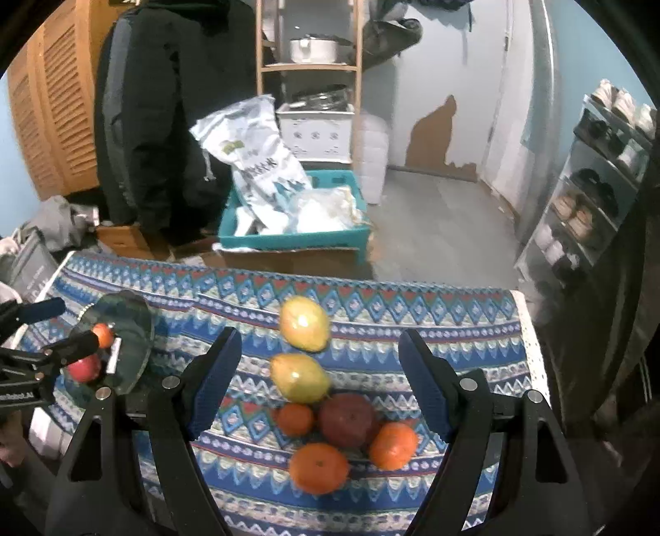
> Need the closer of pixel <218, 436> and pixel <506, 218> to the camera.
pixel <218, 436>
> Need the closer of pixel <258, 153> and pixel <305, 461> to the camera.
pixel <305, 461>
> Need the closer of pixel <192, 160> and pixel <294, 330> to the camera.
pixel <294, 330>
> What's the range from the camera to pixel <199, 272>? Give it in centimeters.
approximately 44.4 centimetres
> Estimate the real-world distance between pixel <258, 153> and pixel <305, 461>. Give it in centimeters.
approximately 63.8 centimetres
